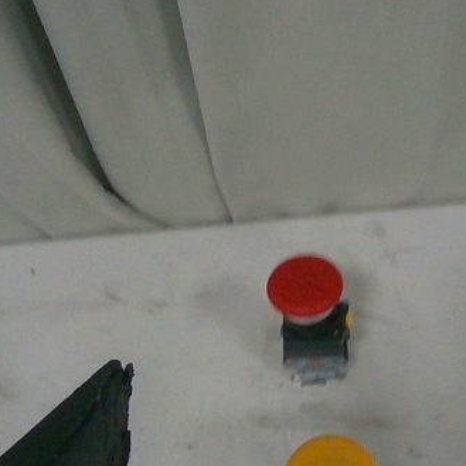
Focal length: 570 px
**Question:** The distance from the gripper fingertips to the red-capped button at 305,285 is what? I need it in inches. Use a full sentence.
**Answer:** Right now, the red-capped button at 305,285 is 7.0 inches from the gripper tips.

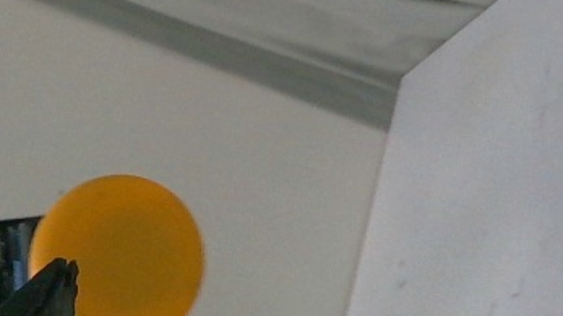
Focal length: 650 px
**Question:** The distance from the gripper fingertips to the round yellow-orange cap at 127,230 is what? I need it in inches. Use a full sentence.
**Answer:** Right now, the round yellow-orange cap at 127,230 is 2.2 inches from the gripper tips.

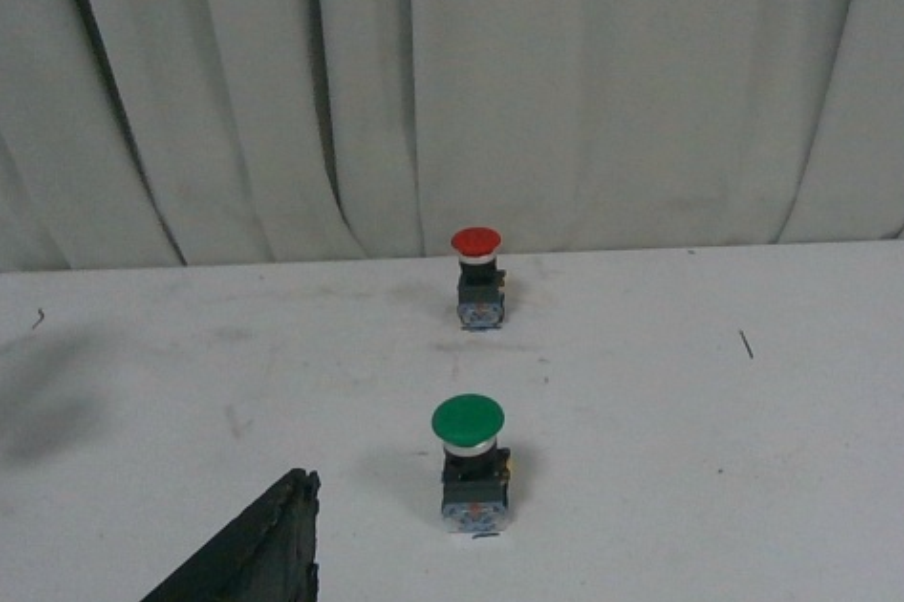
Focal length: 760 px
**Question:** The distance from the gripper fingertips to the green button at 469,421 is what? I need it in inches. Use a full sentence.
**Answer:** Right now, the green button at 469,421 is 11.8 inches from the gripper tips.

